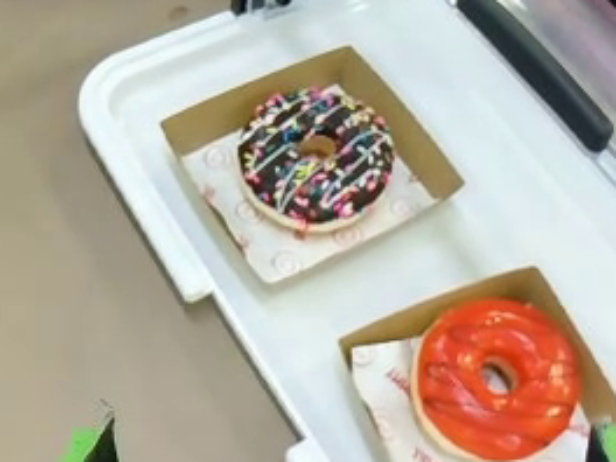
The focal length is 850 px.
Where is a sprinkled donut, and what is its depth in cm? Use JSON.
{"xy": [316, 148], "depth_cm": 50.0}
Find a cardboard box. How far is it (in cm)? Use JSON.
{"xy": [218, 117], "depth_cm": 52.2}
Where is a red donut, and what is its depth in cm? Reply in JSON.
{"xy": [498, 379], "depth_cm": 44.7}
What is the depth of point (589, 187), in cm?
55.4
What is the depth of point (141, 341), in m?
0.464
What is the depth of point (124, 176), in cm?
48.7
